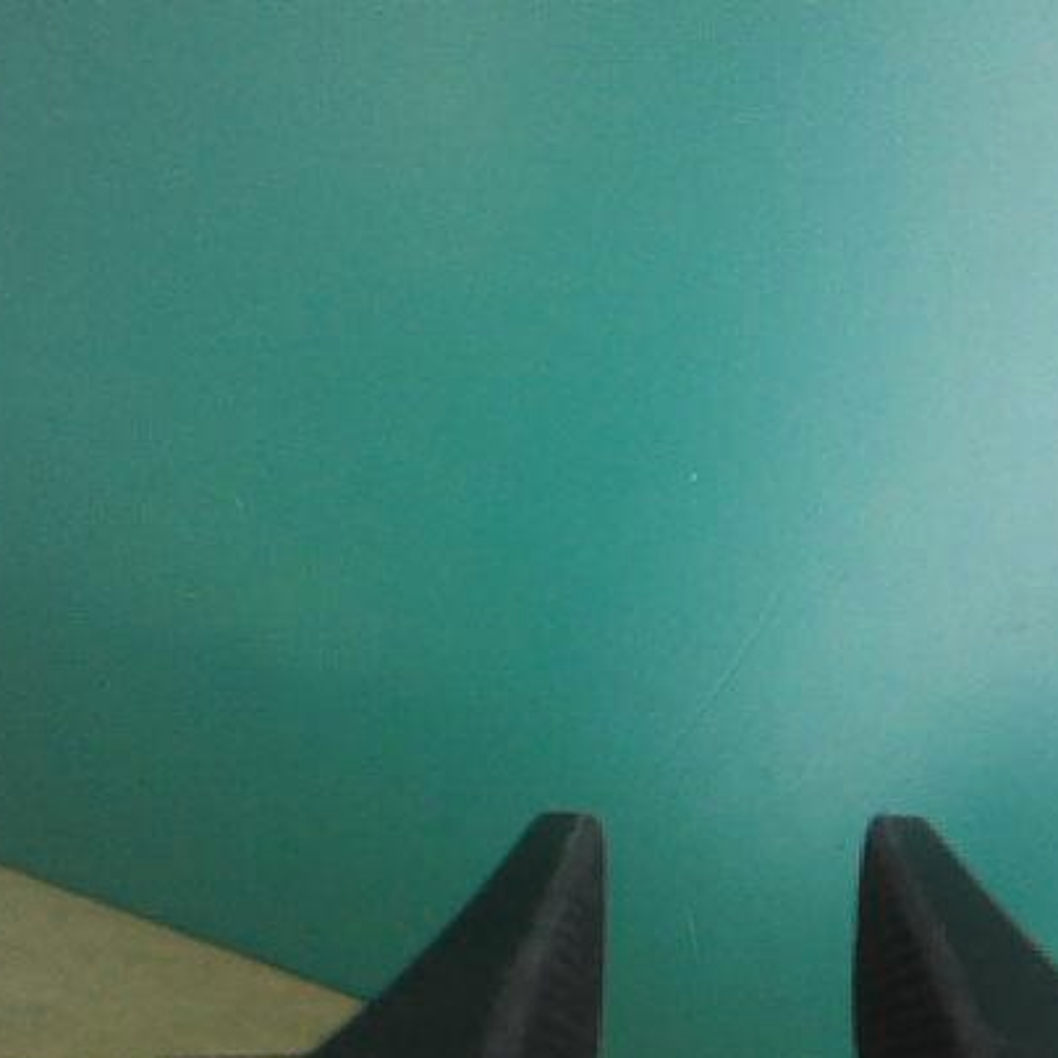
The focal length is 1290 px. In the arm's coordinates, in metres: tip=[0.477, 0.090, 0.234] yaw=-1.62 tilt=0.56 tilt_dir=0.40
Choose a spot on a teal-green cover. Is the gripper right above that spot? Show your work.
Teal-green cover: pixel (737, 430)
Spot straight below the gripper: (909, 827)
Error right in the image ≈ -0.038 m
Error up in the image ≈ 0.086 m
Image right, in the arm's axes = (cos(yaw), sin(yaw)) = (cos(-1.62), sin(-1.62)) = (-0.049, -0.999)
Image up, in the arm's axes = (-sin(yaw), cos(yaw)) = (0.999, -0.049)
Move = error right · image right + error up · image up = -0.038 · (-0.049, -0.999) + 0.086 · (0.999, -0.049) = (0.088, 0.034) m
New position = tip + move = (0.477, 0.090) + (0.088, 0.034) = (0.565, 0.124) m
Distance to move = √(0.088² + 0.034²) = 0.094 m
Lined up (within 0.02 m)? 0.094 ≥ 0.02, so no
